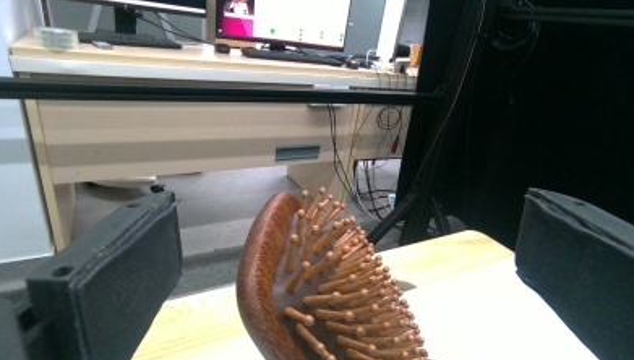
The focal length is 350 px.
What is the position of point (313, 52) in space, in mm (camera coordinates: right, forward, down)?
(-16, 1663, -601)

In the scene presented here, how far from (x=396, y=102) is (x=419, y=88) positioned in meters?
0.139

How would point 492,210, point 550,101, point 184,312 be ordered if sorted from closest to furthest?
point 184,312
point 550,101
point 492,210

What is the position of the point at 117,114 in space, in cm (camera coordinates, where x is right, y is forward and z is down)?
(-64.6, 112.4, -21.2)

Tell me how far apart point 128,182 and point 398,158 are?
1.328m

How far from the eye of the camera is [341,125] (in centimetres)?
155.5

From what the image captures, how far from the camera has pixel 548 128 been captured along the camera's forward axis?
1.234 meters

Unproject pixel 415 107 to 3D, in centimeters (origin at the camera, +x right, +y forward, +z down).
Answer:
(37.7, 135.2, -27.6)

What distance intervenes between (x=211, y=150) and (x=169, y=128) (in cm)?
17.5

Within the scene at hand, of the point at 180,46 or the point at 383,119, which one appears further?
the point at 383,119

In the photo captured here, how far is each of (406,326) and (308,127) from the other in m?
1.381

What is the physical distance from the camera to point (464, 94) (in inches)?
51.73

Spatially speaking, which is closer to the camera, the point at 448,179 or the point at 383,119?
the point at 448,179

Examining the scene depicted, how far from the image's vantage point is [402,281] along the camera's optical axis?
1.520 feet

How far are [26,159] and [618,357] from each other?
4.378ft

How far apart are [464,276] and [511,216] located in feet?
3.575

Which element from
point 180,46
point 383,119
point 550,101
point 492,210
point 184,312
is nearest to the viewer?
point 184,312

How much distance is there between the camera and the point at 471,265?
0.517 metres

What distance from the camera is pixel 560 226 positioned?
0.265 feet

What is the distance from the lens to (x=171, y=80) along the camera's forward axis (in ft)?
3.632

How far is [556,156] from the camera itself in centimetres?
122.2

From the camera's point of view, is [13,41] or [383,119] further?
[383,119]

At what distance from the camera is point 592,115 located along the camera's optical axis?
110.6 cm
